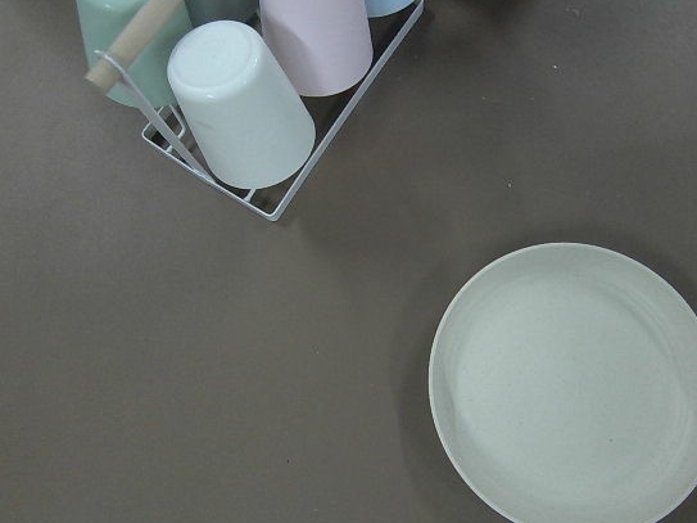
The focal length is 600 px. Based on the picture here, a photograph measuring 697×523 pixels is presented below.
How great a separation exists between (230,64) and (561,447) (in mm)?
338

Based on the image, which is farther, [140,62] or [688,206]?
[688,206]

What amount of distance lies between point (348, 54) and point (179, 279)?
0.218 meters

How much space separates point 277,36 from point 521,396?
0.300 meters

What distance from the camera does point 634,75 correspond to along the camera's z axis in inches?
18.94

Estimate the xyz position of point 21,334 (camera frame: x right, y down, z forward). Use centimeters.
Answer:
(-25.6, 5.7, 47.7)

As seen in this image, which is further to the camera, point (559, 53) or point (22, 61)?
point (22, 61)

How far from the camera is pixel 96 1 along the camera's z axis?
34.7cm

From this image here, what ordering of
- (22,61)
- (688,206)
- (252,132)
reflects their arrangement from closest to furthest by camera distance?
(252,132)
(688,206)
(22,61)

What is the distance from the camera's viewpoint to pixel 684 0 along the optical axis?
49.2cm

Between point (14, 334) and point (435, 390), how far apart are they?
1.080ft

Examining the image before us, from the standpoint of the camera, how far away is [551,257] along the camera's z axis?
438mm

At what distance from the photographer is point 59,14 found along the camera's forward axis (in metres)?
0.541

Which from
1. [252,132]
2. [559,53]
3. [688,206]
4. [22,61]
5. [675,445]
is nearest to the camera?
[252,132]

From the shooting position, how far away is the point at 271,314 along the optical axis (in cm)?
46.3

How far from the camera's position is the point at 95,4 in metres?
0.348

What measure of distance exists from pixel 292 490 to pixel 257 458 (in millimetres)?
34

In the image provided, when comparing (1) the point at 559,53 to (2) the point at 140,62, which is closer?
(2) the point at 140,62

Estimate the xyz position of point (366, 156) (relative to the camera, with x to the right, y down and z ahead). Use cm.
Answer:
(1.5, -8.6, 48.5)

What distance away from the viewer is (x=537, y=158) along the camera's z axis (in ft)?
1.552

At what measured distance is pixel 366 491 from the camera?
1.406 feet

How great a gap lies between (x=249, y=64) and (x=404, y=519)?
1.047 ft

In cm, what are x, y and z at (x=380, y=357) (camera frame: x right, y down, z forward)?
(2.4, 7.2, 44.9)
